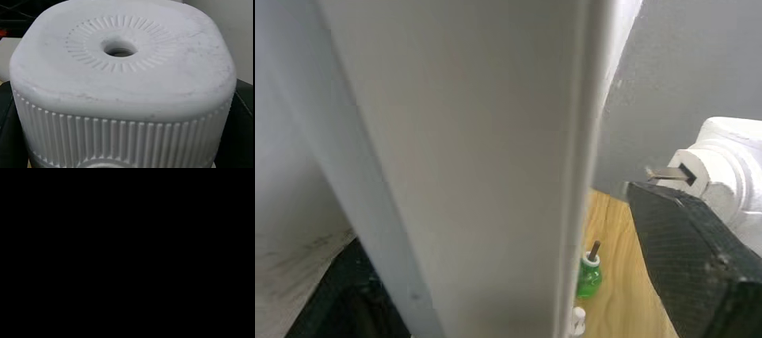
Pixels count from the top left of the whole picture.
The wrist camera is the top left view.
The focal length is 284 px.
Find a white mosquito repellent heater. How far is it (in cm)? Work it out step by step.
Location: (120, 73)
Endpoints: (12, 89), (226, 119)
Size in the image = sqrt((226 - 12)^2 + (119 - 89)^2) = 216 px
Physical size: about 5.1 cm
Depth = focal length * physical size / size in the image = 284 * 5.1 / 216 = 6.7 cm
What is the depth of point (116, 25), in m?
0.086
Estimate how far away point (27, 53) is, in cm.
7.2
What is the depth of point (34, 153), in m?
0.073
